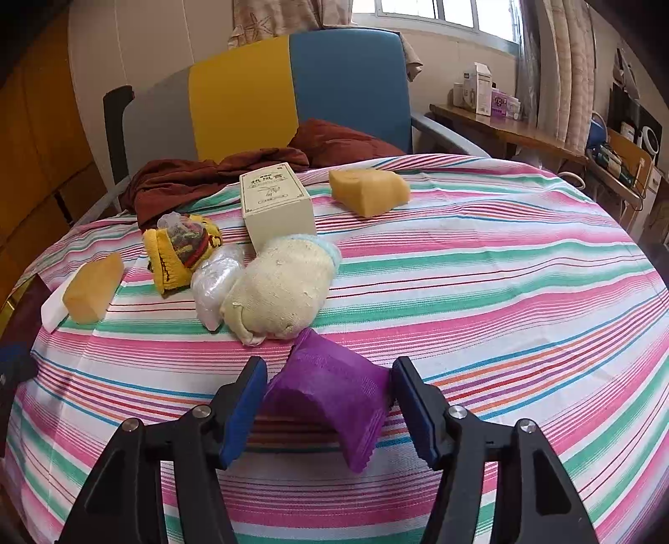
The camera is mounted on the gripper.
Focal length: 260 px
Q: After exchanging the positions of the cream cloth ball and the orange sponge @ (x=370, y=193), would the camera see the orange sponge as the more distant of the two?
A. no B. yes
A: A. no
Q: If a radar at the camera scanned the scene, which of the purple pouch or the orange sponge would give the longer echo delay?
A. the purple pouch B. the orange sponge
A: B. the orange sponge
